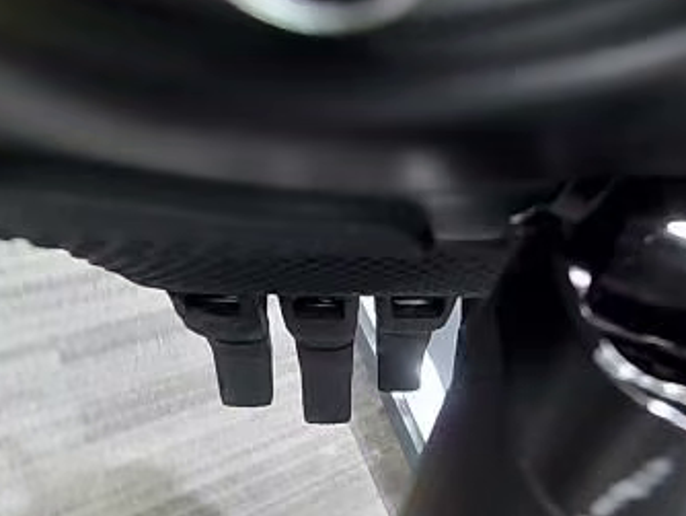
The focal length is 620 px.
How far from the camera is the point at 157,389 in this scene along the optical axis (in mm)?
643

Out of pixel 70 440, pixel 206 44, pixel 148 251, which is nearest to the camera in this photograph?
pixel 206 44

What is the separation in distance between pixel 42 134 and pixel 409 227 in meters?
0.035

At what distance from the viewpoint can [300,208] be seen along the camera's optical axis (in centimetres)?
6.5

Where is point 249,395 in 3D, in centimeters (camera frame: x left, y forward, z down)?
(2.8, 18.6, 4.1)

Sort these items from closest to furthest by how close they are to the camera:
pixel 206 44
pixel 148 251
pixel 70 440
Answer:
1. pixel 206 44
2. pixel 148 251
3. pixel 70 440

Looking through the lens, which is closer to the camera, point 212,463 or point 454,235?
point 454,235

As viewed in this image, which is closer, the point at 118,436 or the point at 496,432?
the point at 496,432

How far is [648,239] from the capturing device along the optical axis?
0.068 meters

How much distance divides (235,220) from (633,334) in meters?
0.046

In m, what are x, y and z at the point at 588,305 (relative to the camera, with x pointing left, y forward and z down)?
(-0.028, 0.070, 0.005)

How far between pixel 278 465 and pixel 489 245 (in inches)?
24.91

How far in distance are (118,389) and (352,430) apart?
0.250 m

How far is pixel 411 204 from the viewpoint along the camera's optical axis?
0.064 meters

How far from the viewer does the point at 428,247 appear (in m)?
0.075

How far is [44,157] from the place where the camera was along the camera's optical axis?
2.46 inches

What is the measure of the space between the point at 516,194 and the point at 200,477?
0.631 metres

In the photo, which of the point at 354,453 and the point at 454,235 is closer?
the point at 454,235

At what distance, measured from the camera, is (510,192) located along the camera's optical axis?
0.063 metres

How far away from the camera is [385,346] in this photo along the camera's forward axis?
0.486 ft

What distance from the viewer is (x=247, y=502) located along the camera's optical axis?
2.089ft

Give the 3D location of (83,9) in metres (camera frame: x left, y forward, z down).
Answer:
(0.019, 0.052, -0.018)
